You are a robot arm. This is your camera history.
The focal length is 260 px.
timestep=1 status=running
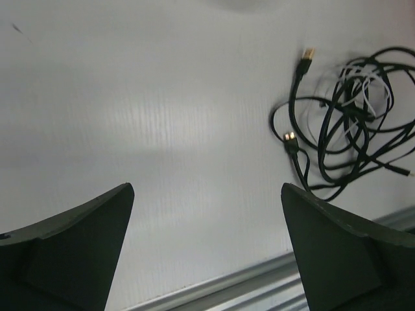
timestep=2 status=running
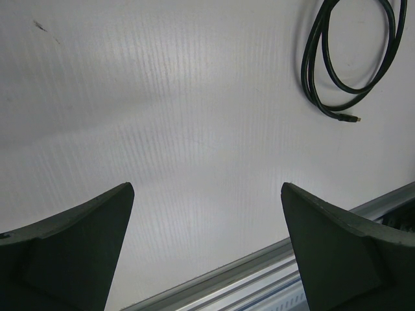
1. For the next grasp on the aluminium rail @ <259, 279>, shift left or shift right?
Right
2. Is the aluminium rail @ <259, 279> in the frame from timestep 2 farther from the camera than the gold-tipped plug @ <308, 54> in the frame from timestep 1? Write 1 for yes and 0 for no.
1
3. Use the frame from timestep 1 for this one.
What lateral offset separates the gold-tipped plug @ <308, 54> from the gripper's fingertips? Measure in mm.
134mm to the right
